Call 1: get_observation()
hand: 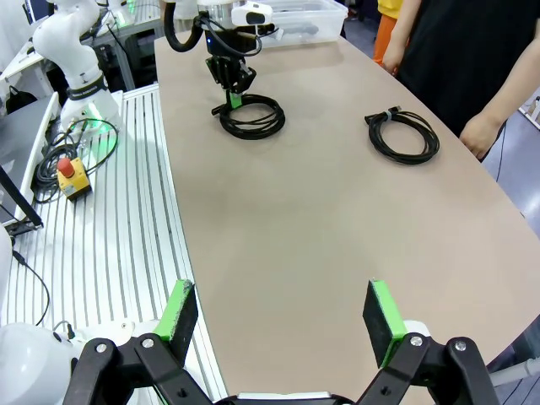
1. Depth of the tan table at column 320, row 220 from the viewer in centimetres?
45.4 cm
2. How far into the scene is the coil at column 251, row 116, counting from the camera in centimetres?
60.3 cm
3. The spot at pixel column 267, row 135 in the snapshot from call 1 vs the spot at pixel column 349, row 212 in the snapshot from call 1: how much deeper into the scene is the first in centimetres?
9.7 cm
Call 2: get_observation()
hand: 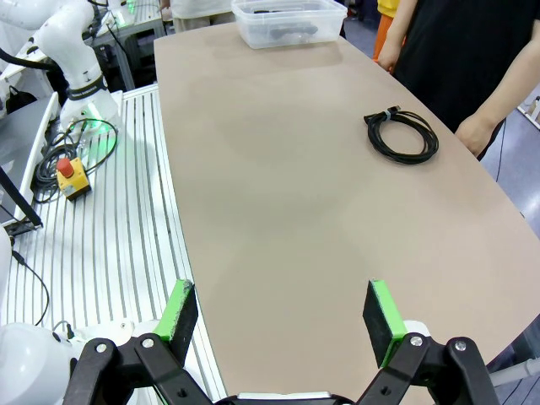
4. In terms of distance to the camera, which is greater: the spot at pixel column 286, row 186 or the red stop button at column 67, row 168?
the red stop button at column 67, row 168
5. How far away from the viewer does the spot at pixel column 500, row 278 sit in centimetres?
38.4 cm
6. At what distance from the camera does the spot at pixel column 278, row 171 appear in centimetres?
51.3 cm
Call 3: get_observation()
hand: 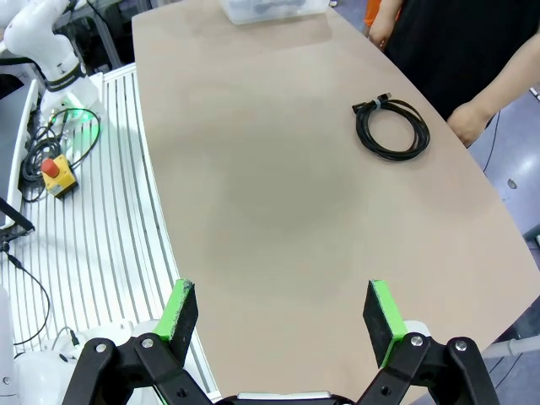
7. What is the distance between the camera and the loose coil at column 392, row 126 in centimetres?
55.5 cm
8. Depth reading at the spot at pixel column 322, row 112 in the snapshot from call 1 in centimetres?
61.4 cm
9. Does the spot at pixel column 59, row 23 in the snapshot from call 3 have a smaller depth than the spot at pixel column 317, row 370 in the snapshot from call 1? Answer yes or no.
no
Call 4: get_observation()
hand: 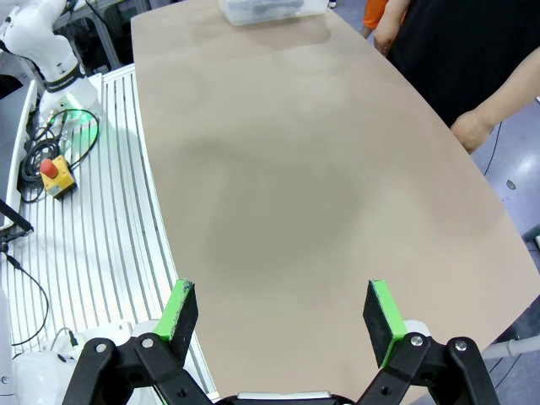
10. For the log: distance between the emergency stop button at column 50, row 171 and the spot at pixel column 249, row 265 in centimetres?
54.3 cm
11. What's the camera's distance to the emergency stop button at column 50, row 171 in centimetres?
58.4 cm
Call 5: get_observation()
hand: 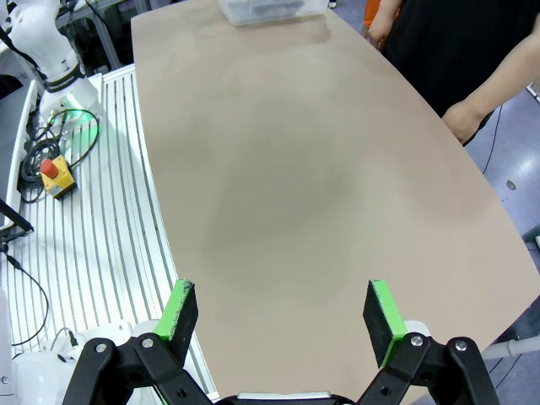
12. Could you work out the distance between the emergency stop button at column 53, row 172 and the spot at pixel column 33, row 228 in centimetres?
14.1 cm
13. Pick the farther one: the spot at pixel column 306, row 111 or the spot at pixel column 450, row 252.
the spot at pixel column 306, row 111
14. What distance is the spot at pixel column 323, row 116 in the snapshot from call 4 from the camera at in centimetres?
56.5 cm
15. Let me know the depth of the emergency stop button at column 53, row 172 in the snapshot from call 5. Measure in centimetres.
59.4 cm
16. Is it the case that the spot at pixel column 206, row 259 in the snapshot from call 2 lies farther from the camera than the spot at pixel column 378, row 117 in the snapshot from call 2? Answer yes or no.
no
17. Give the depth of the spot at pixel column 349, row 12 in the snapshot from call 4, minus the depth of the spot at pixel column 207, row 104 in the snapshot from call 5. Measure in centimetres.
179.0 cm
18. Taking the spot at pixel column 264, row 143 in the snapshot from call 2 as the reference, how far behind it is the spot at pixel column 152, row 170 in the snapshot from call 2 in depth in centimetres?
16.3 cm
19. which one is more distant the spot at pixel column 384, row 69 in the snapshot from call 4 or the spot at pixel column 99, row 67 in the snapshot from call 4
the spot at pixel column 99, row 67 in the snapshot from call 4
